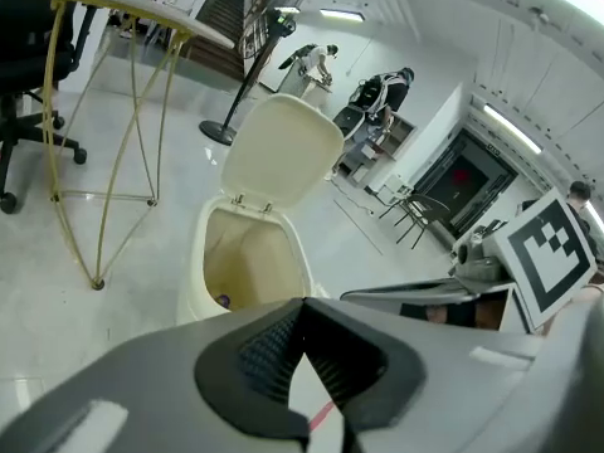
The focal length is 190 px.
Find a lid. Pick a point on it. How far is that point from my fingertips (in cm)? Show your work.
Where the fingertips would meet: pixel (318, 294), depth: about 11.0 cm
Lid: pixel (283, 146), depth: about 32.8 cm
Ahead = object depth - fingertip depth = 32.8 - 11.0 = 21.8 cm
Right of the fingertips: about -4.7 cm
Down from the fingertips: about -16.2 cm
Total distance = sqrt(ahead^2 + right^2 + down^2) = sqrt(21.8^2 + (-4.7)^2 + (-16.2)^2) = 27.6 cm
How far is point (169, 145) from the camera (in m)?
1.02
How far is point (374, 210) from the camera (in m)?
2.56
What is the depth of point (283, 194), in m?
0.40
